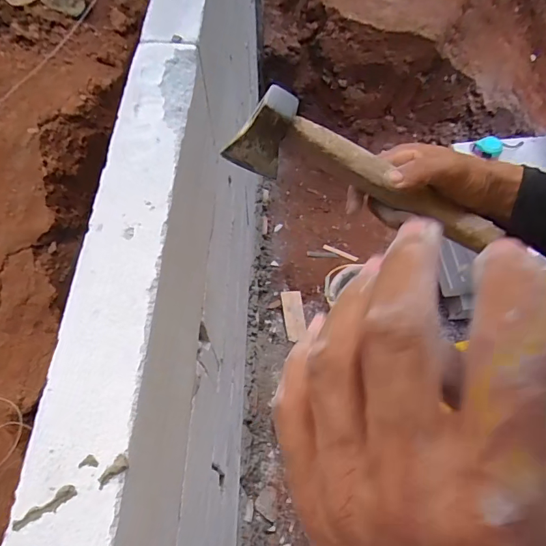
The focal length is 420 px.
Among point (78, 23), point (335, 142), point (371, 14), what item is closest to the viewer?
point (335, 142)

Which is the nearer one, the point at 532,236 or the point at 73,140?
the point at 532,236

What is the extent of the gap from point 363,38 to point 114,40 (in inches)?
37.40

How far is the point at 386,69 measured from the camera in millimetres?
1808

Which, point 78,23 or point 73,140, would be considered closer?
point 73,140

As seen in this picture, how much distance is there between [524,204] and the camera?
40.5 cm

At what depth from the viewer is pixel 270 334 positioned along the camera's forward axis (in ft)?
5.118

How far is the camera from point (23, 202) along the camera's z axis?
3.372ft

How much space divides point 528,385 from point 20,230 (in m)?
1.130

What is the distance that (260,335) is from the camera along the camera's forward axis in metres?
1.534

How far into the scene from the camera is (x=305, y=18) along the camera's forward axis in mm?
1829

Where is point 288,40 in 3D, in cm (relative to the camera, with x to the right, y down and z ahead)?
(7.2, -96.0, 186.4)

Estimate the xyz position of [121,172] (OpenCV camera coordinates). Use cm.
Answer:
(-15.4, -10.0, 45.0)

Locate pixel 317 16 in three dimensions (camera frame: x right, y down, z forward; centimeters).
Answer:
(18.3, -101.0, 177.8)

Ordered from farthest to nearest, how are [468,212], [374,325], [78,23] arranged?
[78,23] > [468,212] > [374,325]

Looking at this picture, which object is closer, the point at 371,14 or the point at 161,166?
the point at 161,166

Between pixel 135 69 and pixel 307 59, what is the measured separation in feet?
4.765

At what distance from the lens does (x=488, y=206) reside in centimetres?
40.8

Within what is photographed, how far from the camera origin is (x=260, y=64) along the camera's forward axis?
5.931 feet

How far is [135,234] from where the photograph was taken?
41.2 cm

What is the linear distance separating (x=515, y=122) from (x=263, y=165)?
1999 millimetres

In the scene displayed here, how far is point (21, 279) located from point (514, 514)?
1118 millimetres

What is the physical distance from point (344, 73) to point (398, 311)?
1.858m
